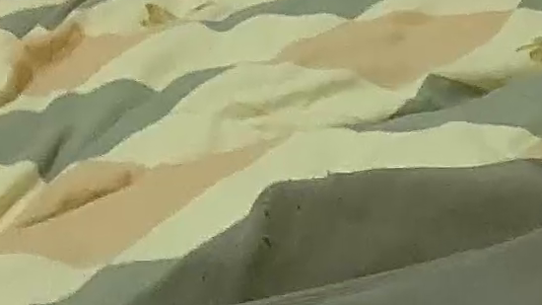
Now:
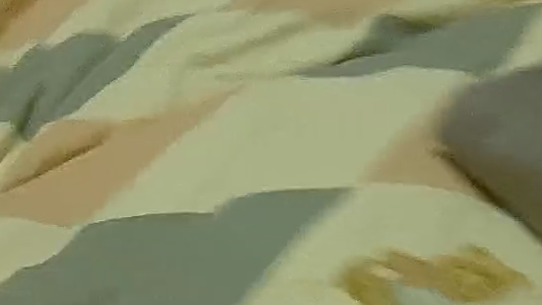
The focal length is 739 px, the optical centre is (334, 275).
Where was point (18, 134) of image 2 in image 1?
[39, 174]
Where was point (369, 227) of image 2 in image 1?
hidden
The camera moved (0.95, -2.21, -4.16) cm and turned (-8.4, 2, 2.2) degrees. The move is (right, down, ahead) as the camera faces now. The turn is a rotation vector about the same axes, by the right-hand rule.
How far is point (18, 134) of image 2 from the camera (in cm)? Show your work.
In image 1: (39, 174)
Lens distortion: too large to triangulate
Estimated depth ≈ 42.8 cm
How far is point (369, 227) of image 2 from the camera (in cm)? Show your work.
In image 1: hidden, so can't triangulate
Estimated depth ≈ 31.7 cm
